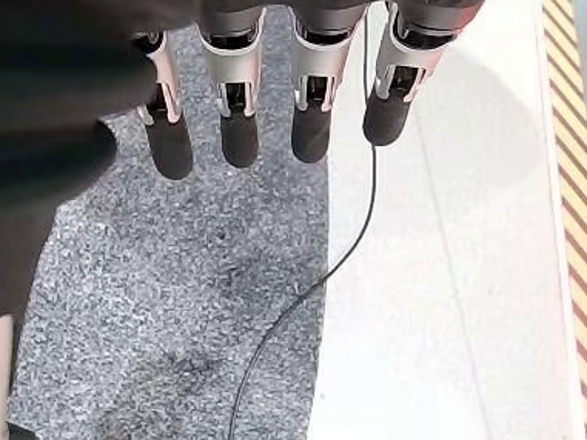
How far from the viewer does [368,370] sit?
2.061ft

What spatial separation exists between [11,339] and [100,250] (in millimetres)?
542

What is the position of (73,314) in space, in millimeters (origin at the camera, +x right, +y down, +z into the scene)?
(-251, 108, 536)

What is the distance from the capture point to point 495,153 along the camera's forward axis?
85.7 cm

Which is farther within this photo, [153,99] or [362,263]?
[362,263]

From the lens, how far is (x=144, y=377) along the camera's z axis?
1.749 ft

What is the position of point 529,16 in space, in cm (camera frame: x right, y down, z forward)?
(47.2, -40.6, 104.1)

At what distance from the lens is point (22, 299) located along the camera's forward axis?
65 mm

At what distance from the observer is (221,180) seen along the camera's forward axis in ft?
2.184

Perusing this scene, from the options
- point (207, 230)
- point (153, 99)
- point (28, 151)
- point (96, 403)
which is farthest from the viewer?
point (207, 230)

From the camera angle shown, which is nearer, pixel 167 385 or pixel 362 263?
pixel 167 385

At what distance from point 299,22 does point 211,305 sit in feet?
1.611

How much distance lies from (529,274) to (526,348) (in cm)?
12.0

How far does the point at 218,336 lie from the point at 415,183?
39.7cm

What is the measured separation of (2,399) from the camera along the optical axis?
0.072 m

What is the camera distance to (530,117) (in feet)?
3.023

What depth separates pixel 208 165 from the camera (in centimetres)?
66.9

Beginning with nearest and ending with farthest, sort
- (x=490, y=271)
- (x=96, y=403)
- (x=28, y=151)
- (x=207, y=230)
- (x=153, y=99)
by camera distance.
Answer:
(x=28, y=151), (x=153, y=99), (x=96, y=403), (x=207, y=230), (x=490, y=271)

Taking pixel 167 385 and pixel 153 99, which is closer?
pixel 153 99

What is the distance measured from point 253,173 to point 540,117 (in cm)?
57.1

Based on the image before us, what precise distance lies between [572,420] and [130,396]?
0.611m

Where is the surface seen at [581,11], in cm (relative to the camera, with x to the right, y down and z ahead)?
(61.2, -44.0, 111.1)

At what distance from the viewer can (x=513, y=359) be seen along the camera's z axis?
0.703 meters
